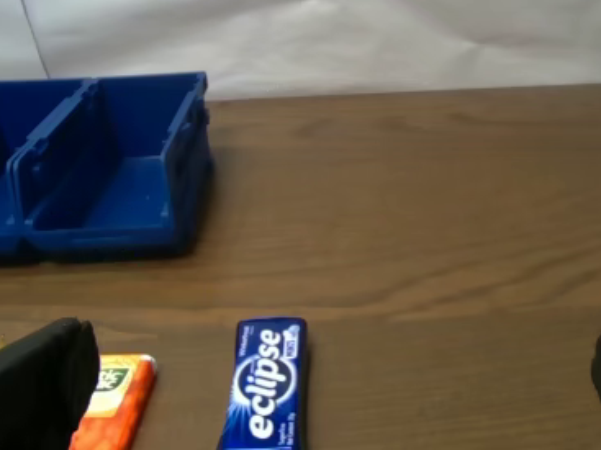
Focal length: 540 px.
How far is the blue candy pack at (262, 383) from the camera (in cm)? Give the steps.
Physical size ~ 3.6 cm
Opposite edges: (232, 382), (306, 385)
Size in the image = sqrt((306 - 232)**2 + (385 - 382)**2) = 74 px
Depth = focal length * physical size / size in the image = 540 * 3.6 / 74 = 26.3 cm
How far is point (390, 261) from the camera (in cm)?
37.5
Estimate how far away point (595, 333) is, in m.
0.316
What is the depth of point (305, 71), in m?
0.611
